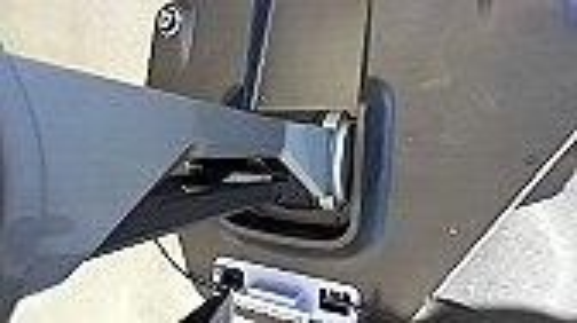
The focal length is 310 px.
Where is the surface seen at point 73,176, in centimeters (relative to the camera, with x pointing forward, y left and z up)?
(11.9, 8.2, -0.6)

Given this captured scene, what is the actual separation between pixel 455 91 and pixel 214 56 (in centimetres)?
36.9

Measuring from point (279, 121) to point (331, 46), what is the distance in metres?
0.264

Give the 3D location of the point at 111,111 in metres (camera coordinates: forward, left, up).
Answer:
(0.132, 0.075, 0.021)

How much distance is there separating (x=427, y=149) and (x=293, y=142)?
0.175m

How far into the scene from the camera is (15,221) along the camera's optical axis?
0.103 m

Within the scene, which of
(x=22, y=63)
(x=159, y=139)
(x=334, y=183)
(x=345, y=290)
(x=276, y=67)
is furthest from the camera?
(x=276, y=67)

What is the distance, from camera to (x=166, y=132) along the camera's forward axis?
16.0 cm

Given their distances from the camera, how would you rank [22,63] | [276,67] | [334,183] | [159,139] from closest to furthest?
1. [22,63]
2. [159,139]
3. [334,183]
4. [276,67]

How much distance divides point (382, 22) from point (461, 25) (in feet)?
0.301

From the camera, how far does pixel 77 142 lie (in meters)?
0.120

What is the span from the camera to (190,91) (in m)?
0.534

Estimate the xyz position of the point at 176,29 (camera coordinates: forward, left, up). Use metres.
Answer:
(0.555, 0.199, 0.237)

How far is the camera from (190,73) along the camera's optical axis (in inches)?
21.30

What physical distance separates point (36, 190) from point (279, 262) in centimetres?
36.4

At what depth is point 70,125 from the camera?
0.386ft

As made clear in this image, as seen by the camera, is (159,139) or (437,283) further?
(437,283)

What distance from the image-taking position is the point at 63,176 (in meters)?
0.115

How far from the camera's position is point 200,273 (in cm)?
50.3

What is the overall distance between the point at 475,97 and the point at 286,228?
0.282 meters

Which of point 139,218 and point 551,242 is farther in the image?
point 551,242

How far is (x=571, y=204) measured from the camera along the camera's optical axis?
0.533m
